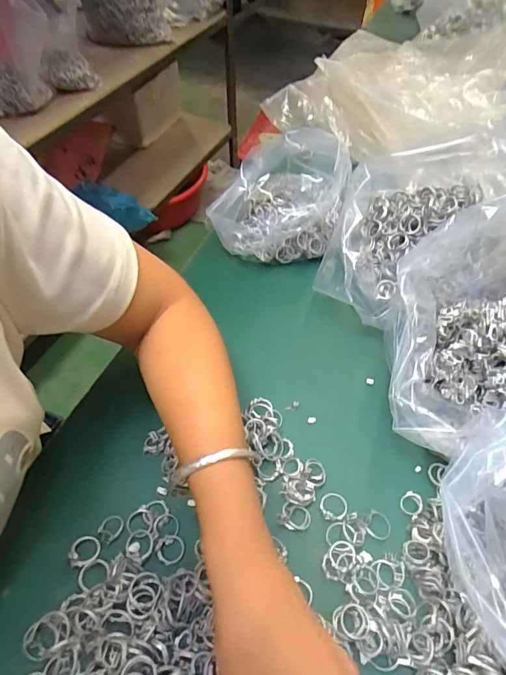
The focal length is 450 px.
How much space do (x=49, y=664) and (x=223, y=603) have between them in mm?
148

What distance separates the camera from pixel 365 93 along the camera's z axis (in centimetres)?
62.5

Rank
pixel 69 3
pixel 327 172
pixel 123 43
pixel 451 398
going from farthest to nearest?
1. pixel 123 43
2. pixel 69 3
3. pixel 327 172
4. pixel 451 398

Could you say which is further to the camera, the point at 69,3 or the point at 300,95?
the point at 69,3

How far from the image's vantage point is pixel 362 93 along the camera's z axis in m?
0.63

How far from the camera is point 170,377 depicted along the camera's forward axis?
1.053 feet

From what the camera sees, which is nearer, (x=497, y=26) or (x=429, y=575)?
(x=429, y=575)

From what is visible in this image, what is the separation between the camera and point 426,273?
0.39m

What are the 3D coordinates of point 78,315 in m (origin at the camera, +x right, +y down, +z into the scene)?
(-0.113, -0.015, 0.289)

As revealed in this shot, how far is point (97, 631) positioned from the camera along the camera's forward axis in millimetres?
294

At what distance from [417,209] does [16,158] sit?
0.38m

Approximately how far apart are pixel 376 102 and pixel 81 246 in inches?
20.45

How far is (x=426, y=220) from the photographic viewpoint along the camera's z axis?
0.47 metres

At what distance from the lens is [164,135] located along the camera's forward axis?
1585mm

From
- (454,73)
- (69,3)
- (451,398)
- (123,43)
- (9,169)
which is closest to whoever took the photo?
(9,169)

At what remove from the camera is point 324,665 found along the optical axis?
0.712 ft

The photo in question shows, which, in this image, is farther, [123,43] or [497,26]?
[123,43]

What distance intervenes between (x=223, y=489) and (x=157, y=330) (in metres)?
0.12

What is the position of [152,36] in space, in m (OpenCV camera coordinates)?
(-0.262, -0.784, 1.163)

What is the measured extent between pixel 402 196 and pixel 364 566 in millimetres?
390

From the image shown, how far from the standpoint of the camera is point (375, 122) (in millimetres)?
637

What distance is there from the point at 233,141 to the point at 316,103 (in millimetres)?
1279

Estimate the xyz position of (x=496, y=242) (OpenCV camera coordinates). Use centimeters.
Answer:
(23.3, -9.1, 42.6)
